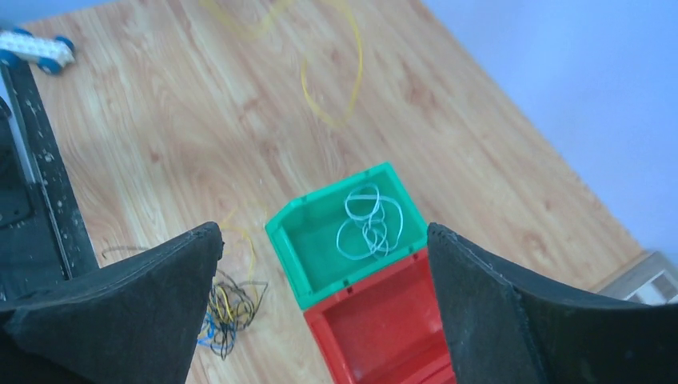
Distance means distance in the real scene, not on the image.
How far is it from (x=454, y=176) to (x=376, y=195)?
0.160 metres

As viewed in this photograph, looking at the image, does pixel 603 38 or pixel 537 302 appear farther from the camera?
pixel 603 38

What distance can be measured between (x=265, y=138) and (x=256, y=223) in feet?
0.458

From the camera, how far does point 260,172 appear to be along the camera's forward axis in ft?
1.698

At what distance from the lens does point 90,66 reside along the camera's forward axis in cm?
56.3

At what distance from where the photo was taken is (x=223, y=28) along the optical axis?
623 mm

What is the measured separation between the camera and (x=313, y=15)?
25.95 inches

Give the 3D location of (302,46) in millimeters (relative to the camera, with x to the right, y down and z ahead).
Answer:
(-60, -261, 625)

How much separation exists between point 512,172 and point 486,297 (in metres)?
0.539

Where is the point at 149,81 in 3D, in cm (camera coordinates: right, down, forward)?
(-30.6, -17.9, 56.2)

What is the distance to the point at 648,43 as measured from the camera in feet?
1.371

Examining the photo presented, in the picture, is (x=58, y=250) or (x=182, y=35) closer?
(x=58, y=250)

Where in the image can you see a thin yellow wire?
(359, 62)

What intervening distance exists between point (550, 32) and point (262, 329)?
23.24 inches

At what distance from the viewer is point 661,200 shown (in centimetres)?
47.9

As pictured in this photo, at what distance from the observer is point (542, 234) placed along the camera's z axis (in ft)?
1.715

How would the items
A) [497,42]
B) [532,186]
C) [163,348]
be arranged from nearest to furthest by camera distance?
1. [163,348]
2. [532,186]
3. [497,42]

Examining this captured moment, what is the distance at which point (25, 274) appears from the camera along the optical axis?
427 millimetres
